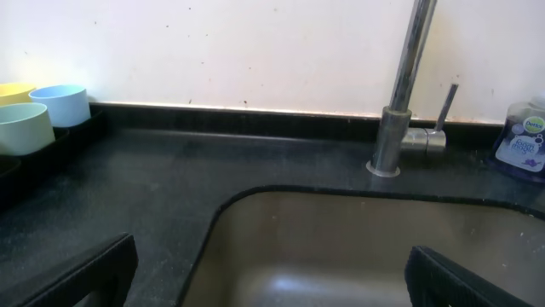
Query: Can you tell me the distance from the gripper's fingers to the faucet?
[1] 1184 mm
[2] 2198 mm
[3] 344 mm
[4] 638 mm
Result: 3
